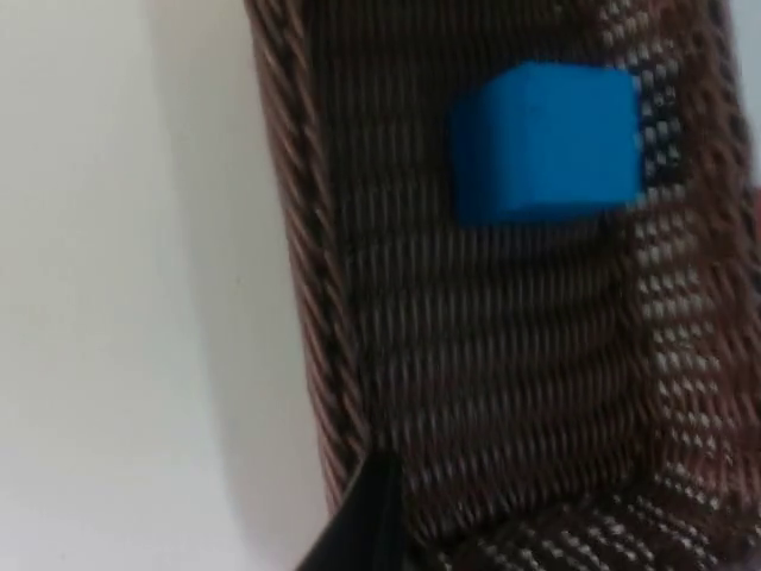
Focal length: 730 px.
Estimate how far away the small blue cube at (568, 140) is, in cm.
28.4
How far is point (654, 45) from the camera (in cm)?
31.1
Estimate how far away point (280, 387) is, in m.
0.289
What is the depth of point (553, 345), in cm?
32.5
